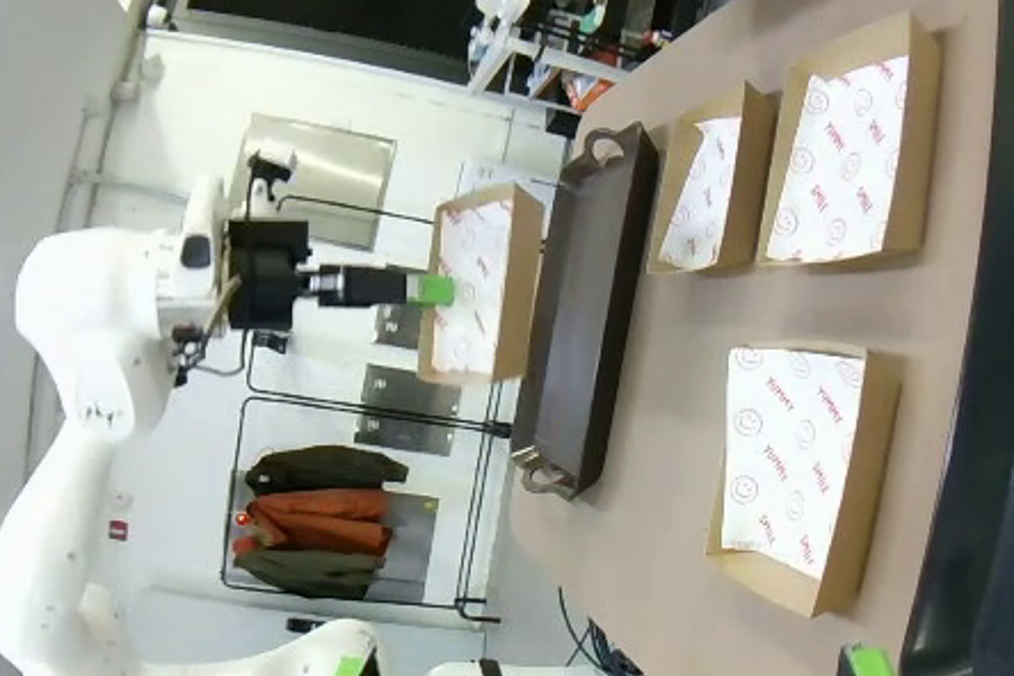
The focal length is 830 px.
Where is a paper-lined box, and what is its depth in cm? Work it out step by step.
Location: (485, 231)
Endpoints: (469, 384), (492, 187)
Size in pixels = sqrt((492 - 469)^2 + (384 - 187)^2) = 198 px
Physical size: about 15.2 cm
Depth = focal length * physical size / size in pixels = 830 * 15.2 / 198 = 63.7 cm
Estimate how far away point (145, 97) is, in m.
3.576
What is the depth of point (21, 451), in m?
3.242
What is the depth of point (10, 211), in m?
2.659
